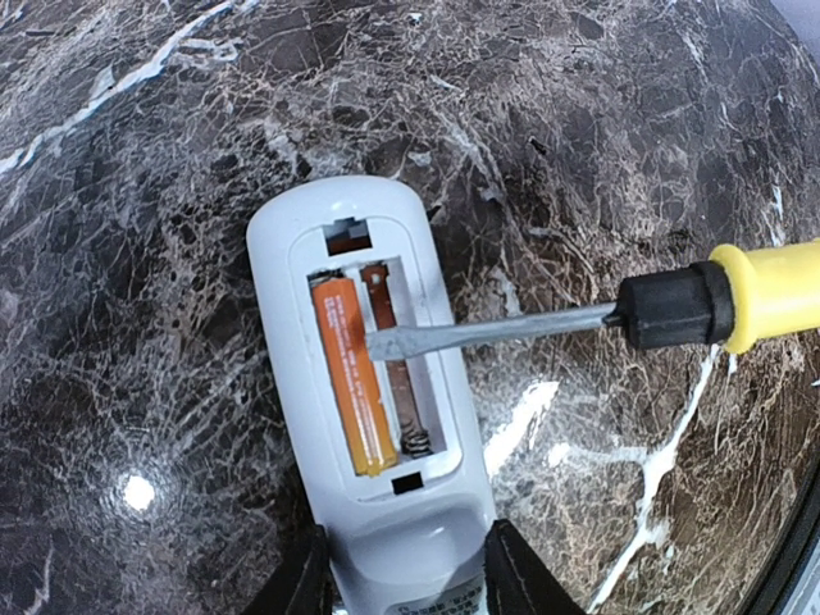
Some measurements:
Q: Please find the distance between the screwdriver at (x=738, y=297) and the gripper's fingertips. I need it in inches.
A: roughly 3.4 in
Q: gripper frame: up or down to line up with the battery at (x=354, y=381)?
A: up
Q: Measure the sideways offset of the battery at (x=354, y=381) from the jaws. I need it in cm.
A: left by 1.2 cm
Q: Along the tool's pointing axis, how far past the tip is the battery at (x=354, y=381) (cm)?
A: roughly 1.6 cm
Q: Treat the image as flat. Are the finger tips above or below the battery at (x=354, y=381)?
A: below
